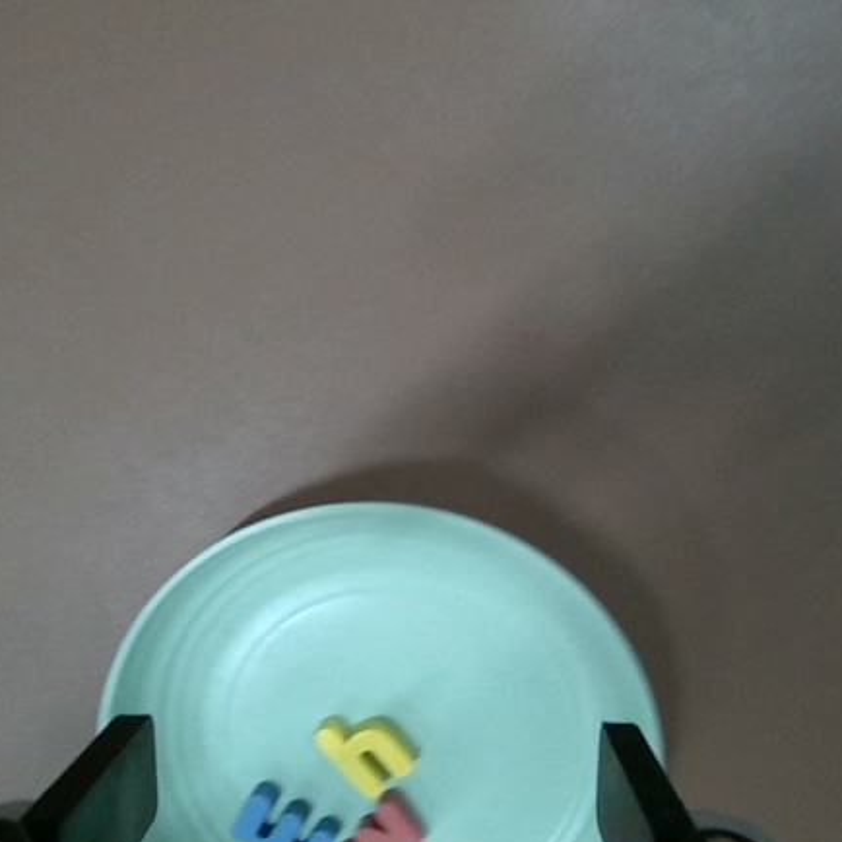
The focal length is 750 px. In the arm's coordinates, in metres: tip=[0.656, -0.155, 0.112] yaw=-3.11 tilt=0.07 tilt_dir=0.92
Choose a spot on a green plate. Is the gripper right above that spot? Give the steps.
Green plate: pixel (441, 584)
Spot straight below the gripper: (413, 600)
Error right in the picture ≈ 0.010 m
Error up in the picture ≈ 0.006 m
Picture right, in the arm's axes = (cos(yaw), sin(yaw)) = (cos(-3.11), sin(-3.11)) = (-1.000, -0.032)
Picture up, in the arm's axes = (-sin(yaw), cos(yaw)) = (0.032, -1.000)
Move = error right · picture right + error up · picture up = 0.010 · (-1.000, -0.032) + 0.006 · (0.032, -1.000) = (-0.010, -0.006) m
Target = tip + move = (0.656, -0.155) + (-0.010, -0.006) = (0.646, -0.161) m
Length of the move = √((-0.010)² + (-0.006)²) = 0.012 m
Lined up (within 0.02 m)? 0.012 < 0.02, so yes
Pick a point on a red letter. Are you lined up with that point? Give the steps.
Red letter: pixel (383, 839)
Spot straight below the gripper: (413, 600)
Error right in the picture ≈ -0.013 m
Error up in the picture ≈ -0.096 m
Picture right, in the arm's axes = (cos(yaw), sin(yaw)) = (cos(-3.11), sin(-3.11)) = (-1.000, -0.032)
Picture up, in the arm's axes = (-sin(yaw), cos(yaw)) = (0.032, -1.000)
Move = error right · picture right + error up · picture up = -0.013 · (-1.000, -0.032) + (-0.096) · (0.032, -1.000) = (0.010, 0.096) m
Target = tip + move = (0.656, -0.155) + (0.010, 0.096) = (0.666, -0.059) m
Length of the move = √(0.010² + 0.096²) = 0.097 m
Lined up (within 0.02 m)? 0.097 ≥ 0.02, so no
